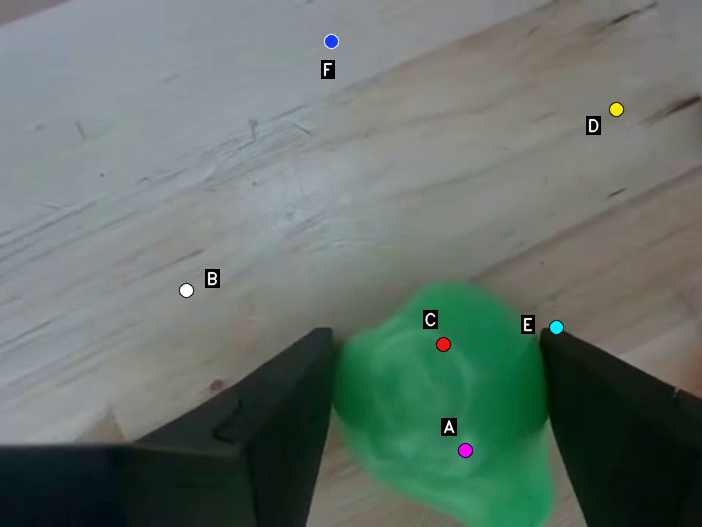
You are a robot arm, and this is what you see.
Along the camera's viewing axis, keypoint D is 11 centimeters out.
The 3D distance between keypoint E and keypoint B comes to 9 centimeters.
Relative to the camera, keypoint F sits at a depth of 11 centimeters.
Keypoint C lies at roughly 9 centimeters from the camera.
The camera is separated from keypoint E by 11 centimeters.
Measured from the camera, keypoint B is 11 centimeters away.
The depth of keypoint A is 9 centimeters.
